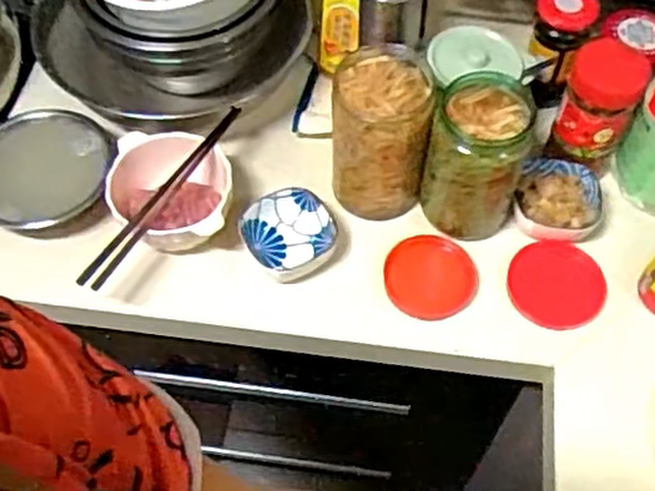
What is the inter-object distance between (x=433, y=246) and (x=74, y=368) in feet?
1.61

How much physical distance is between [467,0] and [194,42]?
0.39 meters

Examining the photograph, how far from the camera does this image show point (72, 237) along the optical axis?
792 millimetres

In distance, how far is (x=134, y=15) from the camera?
0.79 meters

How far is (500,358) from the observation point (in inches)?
28.90

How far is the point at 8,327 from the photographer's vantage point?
1.100 feet

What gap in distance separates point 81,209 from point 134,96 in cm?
21.8

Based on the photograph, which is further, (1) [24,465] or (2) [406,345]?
(2) [406,345]

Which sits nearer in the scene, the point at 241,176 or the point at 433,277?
the point at 433,277

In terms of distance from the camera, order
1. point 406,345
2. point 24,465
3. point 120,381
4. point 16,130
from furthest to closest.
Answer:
point 16,130
point 406,345
point 120,381
point 24,465

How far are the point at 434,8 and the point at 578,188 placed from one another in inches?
13.82

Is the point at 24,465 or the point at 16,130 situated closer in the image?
the point at 24,465

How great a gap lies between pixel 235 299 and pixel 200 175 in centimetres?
14.2

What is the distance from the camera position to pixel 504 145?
0.68 meters

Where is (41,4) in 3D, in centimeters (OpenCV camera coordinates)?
(-38.4, -32.5, 102.9)

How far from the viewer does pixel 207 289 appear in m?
0.78

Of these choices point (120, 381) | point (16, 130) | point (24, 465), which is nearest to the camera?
point (24, 465)

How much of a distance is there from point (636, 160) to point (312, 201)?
1.133 feet

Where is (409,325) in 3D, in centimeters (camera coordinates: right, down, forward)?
(8.3, 8.1, 75.4)

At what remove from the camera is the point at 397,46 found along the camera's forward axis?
2.406 feet

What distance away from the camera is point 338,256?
793 millimetres

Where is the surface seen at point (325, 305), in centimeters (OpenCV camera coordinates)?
(-0.2, 6.1, 76.8)

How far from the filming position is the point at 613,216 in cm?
82.5
